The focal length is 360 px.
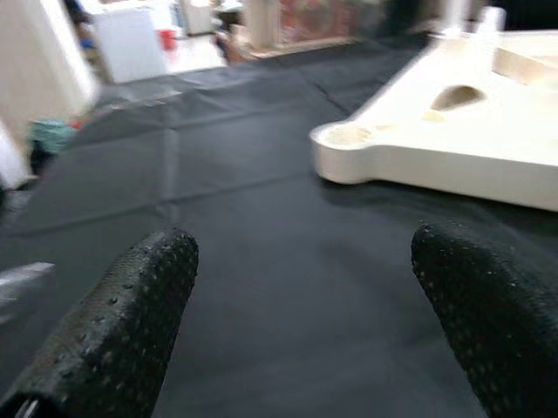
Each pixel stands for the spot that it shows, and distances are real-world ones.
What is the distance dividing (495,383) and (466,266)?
23mm

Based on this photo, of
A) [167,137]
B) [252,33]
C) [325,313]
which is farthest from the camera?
[252,33]

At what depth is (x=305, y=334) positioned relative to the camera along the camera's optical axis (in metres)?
0.180

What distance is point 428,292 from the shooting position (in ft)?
0.304

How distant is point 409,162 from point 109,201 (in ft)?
0.920

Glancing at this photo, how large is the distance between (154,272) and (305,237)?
7.21 inches

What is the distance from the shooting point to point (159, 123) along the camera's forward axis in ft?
1.742

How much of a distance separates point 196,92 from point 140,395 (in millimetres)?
646

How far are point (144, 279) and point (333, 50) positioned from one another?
0.758 m

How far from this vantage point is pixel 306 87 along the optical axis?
0.576 m

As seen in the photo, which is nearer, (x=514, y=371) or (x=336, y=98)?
(x=514, y=371)

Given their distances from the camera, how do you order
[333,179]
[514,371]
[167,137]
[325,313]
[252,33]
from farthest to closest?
[252,33] > [167,137] > [333,179] > [325,313] > [514,371]

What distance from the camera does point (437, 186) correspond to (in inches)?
10.34

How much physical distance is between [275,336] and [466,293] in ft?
0.404

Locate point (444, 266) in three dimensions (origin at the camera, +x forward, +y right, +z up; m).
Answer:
(0.086, 0.039, -0.014)

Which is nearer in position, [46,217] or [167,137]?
[46,217]

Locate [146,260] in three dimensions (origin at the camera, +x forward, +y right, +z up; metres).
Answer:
(0.076, -0.029, -0.011)

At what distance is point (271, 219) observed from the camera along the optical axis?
0.914ft

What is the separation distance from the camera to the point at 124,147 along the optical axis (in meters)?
0.470

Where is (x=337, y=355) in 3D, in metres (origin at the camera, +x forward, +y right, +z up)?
(0.167, 0.026, -0.070)

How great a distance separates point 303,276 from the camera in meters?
0.217

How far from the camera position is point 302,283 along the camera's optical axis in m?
0.212

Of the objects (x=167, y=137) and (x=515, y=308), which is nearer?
(x=515, y=308)
